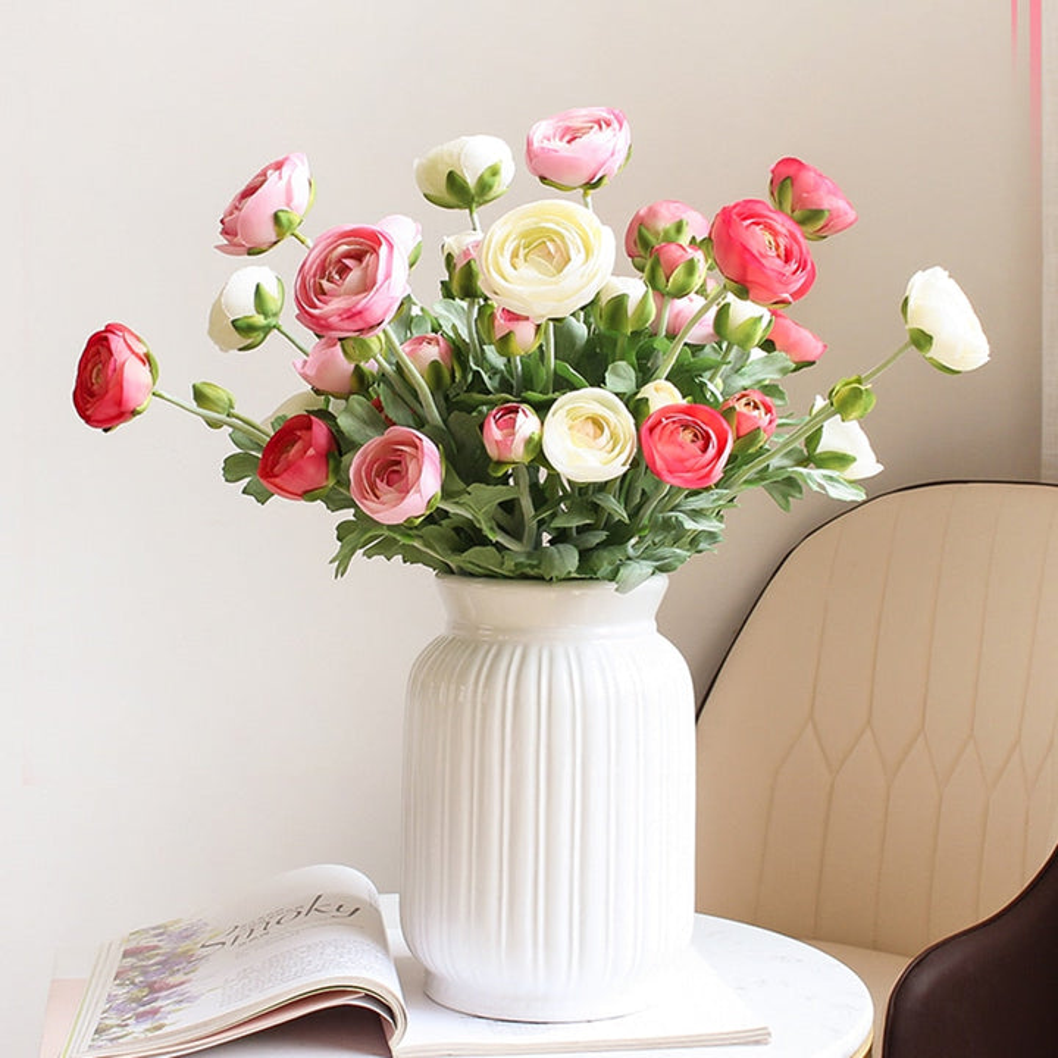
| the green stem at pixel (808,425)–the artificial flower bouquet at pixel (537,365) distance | 0.16 m |
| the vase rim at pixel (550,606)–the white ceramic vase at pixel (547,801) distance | 0.11 m |
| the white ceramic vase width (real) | 0.16 m |
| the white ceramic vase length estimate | 0.25 m |
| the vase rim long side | 0.12 m |
